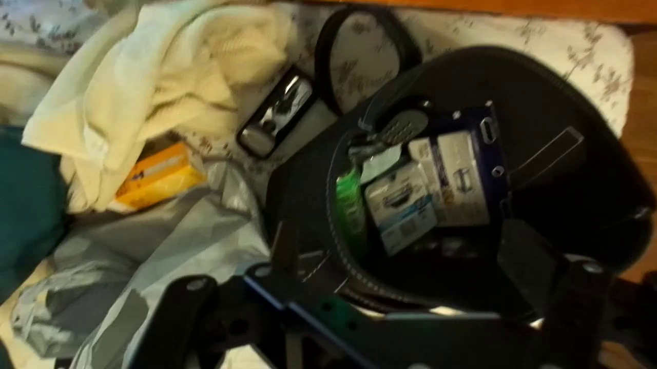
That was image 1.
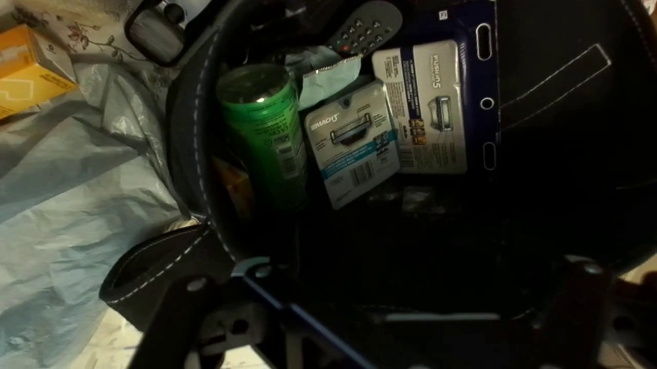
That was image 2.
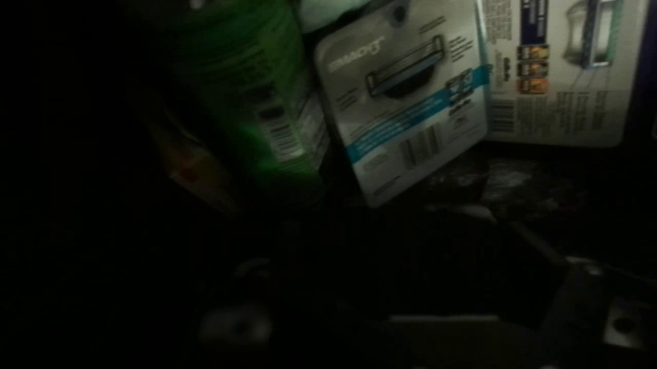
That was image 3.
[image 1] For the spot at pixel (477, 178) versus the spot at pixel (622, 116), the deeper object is the spot at pixel (622, 116).
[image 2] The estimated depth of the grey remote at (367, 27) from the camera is thirty-six centimetres.
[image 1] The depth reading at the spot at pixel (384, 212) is fifty-two centimetres.
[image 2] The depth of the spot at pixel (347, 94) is thirty-nine centimetres.
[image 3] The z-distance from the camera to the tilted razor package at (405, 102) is twenty-two centimetres.
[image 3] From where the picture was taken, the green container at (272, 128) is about nineteen centimetres away.
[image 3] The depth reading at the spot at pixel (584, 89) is twenty-one centimetres.
